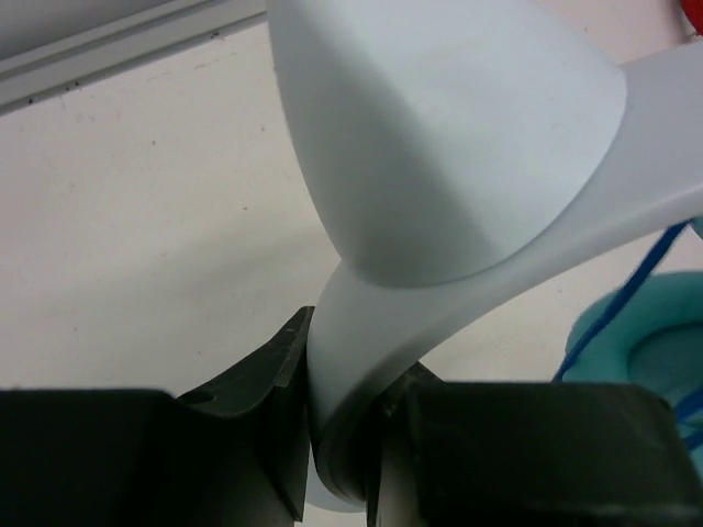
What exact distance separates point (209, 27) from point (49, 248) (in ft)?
0.880

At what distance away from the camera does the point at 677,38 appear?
448mm

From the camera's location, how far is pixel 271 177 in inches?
16.74

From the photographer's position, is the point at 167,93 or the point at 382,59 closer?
the point at 382,59

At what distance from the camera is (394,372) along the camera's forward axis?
8.5cm

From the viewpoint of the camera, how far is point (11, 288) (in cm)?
41.0

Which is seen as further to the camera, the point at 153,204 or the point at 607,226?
the point at 153,204

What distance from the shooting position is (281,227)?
1.401ft

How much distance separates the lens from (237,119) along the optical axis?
0.422 meters

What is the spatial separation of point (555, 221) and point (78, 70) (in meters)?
0.500

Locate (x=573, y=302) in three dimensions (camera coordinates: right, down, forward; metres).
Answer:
(0.232, 0.035, 0.451)

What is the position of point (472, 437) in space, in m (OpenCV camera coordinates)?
(0.009, 0.012, 0.031)

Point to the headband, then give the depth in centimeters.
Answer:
[439, 165], 7.9 centimeters

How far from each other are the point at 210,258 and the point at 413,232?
37.2 cm

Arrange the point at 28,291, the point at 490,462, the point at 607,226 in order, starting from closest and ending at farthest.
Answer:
the point at 490,462 < the point at 607,226 < the point at 28,291

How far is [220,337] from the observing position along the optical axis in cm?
42.5

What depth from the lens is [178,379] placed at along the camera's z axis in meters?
0.423

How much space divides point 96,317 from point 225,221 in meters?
0.158
